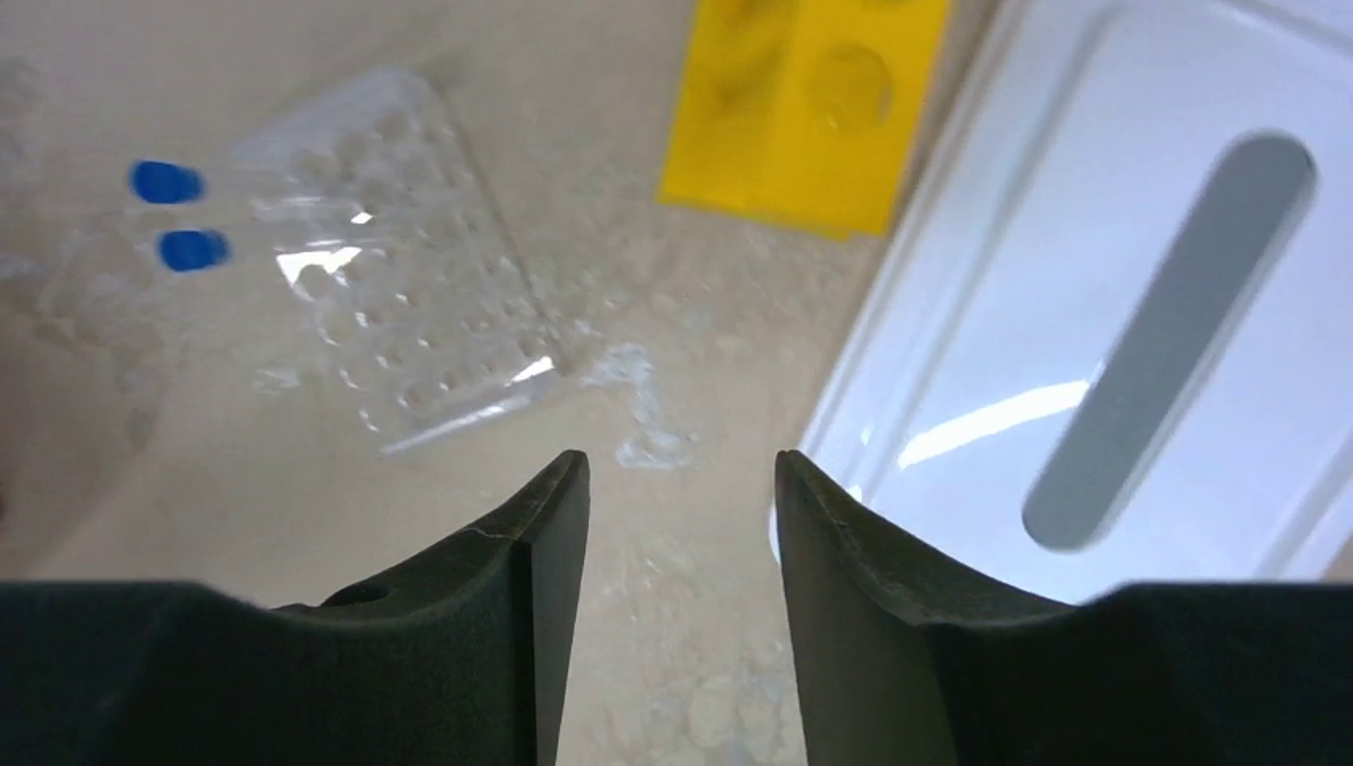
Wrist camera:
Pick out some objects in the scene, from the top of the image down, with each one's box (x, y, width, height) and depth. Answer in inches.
1. yellow plastic block: [659, 0, 290, 233], 7.2 in
2. white plastic tray: [801, 0, 552, 602], 10.6 in
3. clear plastic tray: [231, 69, 329, 383], 11.8 in
4. blue plastic cap: [129, 160, 77, 44], 8.2 in
5. blue plastic cap: [156, 230, 75, 43], 8.4 in

